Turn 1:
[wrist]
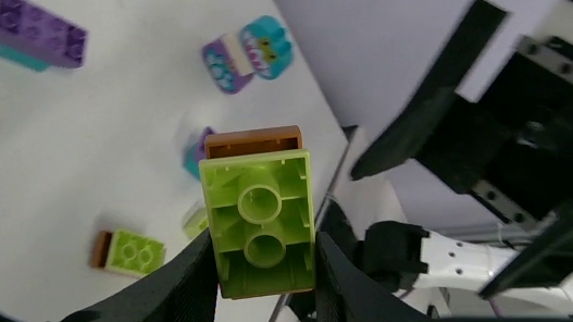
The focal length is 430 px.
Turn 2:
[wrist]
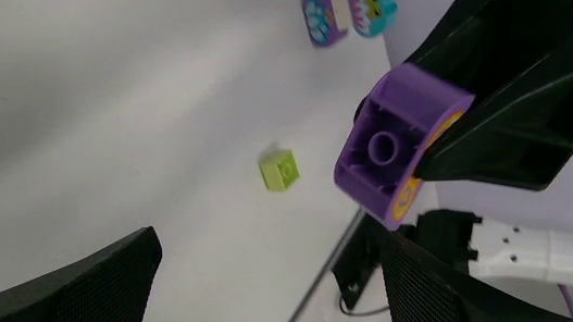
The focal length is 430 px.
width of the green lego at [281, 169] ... 4 cm
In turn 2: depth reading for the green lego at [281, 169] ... 42 cm
